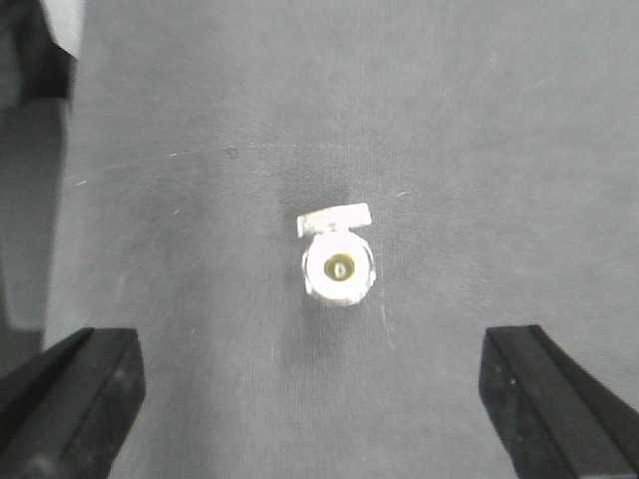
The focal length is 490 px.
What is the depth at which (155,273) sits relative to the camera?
0.36 m

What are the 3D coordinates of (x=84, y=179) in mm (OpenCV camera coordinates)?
(-169, -30, 376)

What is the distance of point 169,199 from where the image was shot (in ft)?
1.20

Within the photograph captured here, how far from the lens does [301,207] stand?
14.05 inches

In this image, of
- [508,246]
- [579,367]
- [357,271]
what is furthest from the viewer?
[508,246]

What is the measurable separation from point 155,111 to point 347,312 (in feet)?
0.69

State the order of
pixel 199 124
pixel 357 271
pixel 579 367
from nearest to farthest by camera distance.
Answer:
pixel 579 367, pixel 357 271, pixel 199 124

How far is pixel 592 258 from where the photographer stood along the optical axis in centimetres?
33.7

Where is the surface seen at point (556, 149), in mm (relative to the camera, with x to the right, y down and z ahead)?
(176, -50, 353)

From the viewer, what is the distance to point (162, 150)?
14.72 inches

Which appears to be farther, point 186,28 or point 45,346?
point 186,28

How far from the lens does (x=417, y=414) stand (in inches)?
12.78

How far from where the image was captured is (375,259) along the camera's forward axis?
1.133 ft

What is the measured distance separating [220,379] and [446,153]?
0.23 m

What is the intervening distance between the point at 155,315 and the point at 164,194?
0.291 ft

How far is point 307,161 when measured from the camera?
14.27 inches

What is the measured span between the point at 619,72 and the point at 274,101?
0.827 ft

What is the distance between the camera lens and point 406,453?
321 millimetres

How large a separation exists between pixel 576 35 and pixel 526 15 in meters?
0.04

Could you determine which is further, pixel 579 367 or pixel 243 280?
pixel 243 280

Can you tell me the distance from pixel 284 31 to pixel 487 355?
13.10 inches

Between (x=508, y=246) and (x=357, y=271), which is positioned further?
(x=508, y=246)

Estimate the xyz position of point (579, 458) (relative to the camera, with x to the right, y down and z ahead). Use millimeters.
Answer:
(39, 34, 72)
